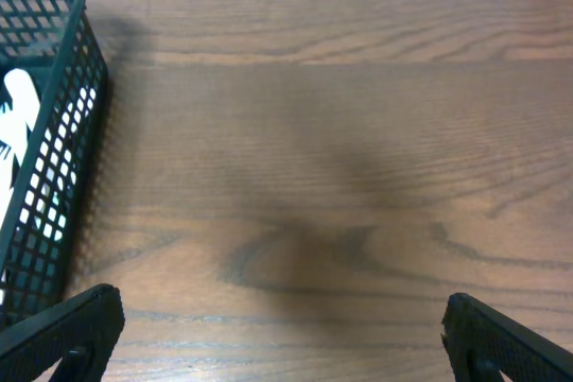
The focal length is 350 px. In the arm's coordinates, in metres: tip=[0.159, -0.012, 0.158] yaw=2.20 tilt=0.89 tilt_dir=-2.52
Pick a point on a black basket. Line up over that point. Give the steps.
Black basket: at (30, 35)
Where the gripper would land: (281, 343)
Gap right in the picture ≈ -0.237 m
Gap up in the picture ≈ 0.260 m
Picture right, in the arm's axes = (cos(yaw), sin(yaw)) = (cos(2.20), sin(2.20)) = (-0.589, 0.808)
Picture up, in the arm's axes = (-sin(yaw), cos(yaw)) = (-0.808, -0.589)
Move = gap right × picture right + gap up × picture up = -0.237 × (-0.589, 0.808) + 0.260 × (-0.808, -0.589) = (-0.070, -0.345) m
New position = tip + move = (0.159, -0.012) + (-0.070, -0.345) = (0.089, -0.357) m
Distance to move = √((-0.070)² + (-0.345)²) = 0.352 m
Lined up before the move (within 0.02 m)? 0.352 ≥ 0.02, so no
